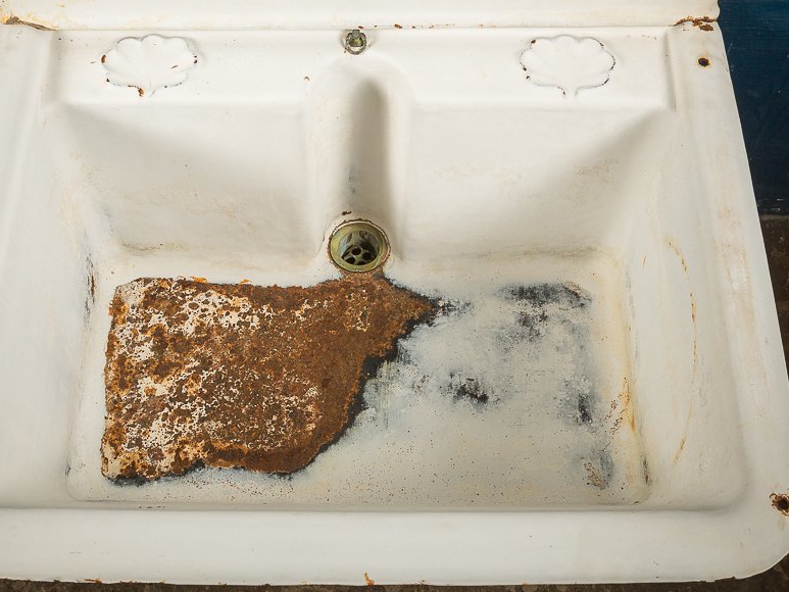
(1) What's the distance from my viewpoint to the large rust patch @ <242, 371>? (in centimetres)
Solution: The large rust patch @ <242, 371> sits about 138.6 centimetres away.
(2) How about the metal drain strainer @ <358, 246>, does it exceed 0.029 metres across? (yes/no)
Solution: Yes
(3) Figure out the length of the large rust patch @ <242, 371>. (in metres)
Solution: Best guess, 0.352 metres.
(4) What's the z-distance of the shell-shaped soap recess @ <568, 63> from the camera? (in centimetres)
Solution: Depth: 133.8 centimetres.
